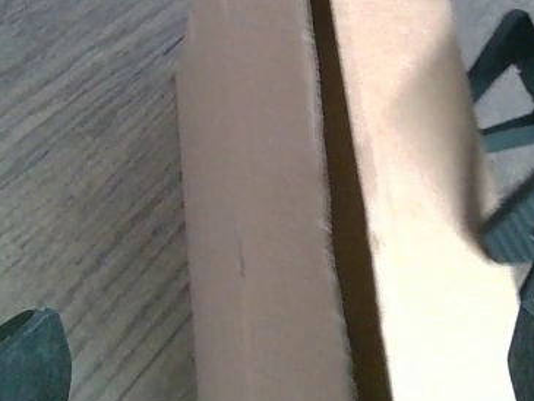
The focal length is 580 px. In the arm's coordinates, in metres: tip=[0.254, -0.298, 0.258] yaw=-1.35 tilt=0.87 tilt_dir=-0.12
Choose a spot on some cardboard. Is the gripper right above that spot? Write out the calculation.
Cardboard: at (408, 306)
Going straight down, the gripper lands at: (124, 353)
Gap right in the picture ≈ 0.063 m
Gap up in the picture ≈ 0.010 m
Picture right, in the arm's axes = (cos(yaw), sin(yaw)) = (cos(-1.35), sin(-1.35)) = (0.219, -0.976)
Picture up, in the arm's axes = (-sin(yaw), cos(yaw)) = (0.976, 0.219)
Move = gap right * picture right + gap up * picture up = 0.063 * (0.219, -0.976) + 0.010 * (0.976, 0.219) = (0.024, -0.059) m
Target = tip + move = (0.254, -0.298) + (0.024, -0.059) = (0.278, -0.357) m
Length of the move = sqrt(0.024^2 + (-0.059)^2) = 0.064 m
Lined up (within 0.02 m)? 0.064 >= 0.02, so no
